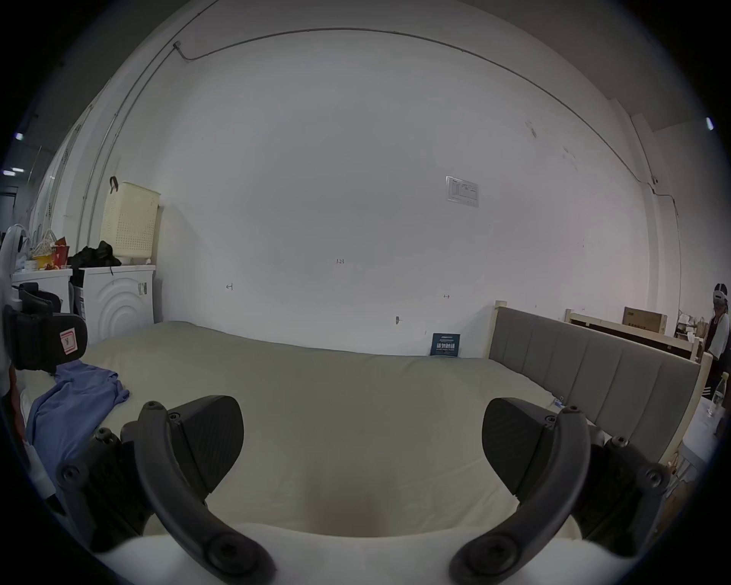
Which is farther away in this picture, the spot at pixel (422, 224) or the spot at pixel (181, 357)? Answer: the spot at pixel (422, 224)
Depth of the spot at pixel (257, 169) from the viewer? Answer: 104.4 centimeters
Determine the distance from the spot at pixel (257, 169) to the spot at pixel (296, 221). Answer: 44.3 centimeters
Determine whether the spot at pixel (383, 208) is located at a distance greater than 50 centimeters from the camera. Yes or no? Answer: yes
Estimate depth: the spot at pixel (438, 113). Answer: 106.0 centimeters
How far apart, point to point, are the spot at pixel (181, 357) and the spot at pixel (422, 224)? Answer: 132.1 centimeters
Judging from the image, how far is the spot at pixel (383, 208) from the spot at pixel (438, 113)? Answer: 83.5 centimeters
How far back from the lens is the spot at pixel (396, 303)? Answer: 114.9 centimeters
